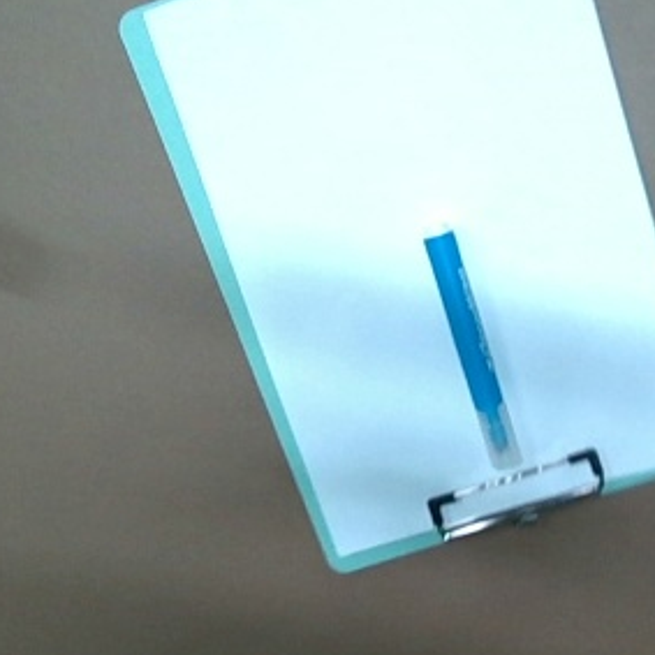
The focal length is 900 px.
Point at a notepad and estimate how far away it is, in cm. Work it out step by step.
Pixel: (392, 82)
Edge pixels: (231, 306), (634, 155)
Apparent size = √((634 − 231)² + (306 − 155)²) = 430 px
Physical size ≈ 22.0 cm
Distance = focal length × physical size ÷ apparent size = 900 × 22.0 ÷ 430 = 46.0 cm
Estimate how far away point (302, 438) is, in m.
0.483
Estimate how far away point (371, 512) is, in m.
0.490
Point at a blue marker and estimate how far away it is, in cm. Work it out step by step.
Pixel: (443, 248)
Edge pixels: (437, 233), (507, 463)
Apparent size = √((507 − 437)² + (463 − 233)²) = 240 px
Physical size ≈ 12.7 cm
Distance = focal length × physical size ÷ apparent size = 900 × 12.7 ÷ 240 = 47.6 cm
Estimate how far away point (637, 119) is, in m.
0.443
